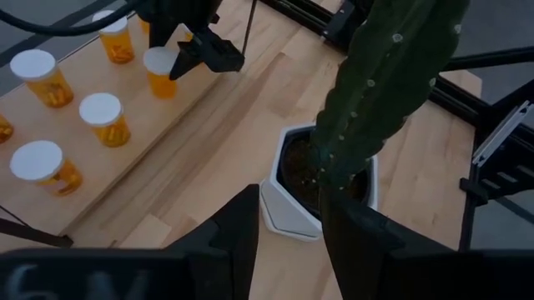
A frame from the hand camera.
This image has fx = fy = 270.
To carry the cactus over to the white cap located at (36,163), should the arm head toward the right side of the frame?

no

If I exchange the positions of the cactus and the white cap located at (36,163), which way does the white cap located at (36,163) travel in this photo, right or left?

right

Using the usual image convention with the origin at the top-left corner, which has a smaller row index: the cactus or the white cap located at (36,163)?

the cactus

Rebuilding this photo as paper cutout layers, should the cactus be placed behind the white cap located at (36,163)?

no

